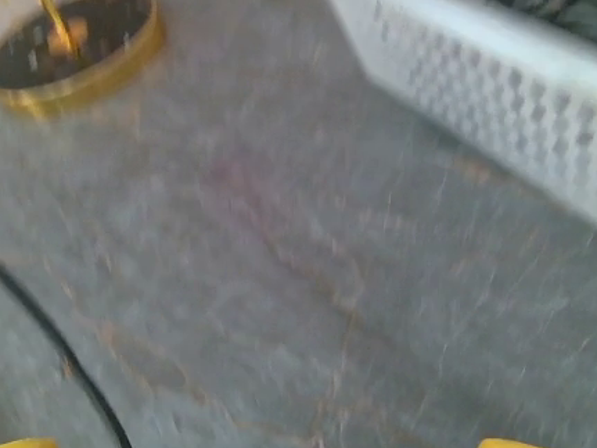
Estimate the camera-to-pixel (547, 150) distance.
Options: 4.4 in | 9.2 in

9.2 in

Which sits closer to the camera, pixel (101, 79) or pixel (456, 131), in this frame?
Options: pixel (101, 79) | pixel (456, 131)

pixel (456, 131)

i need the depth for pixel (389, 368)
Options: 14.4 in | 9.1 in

9.1 in

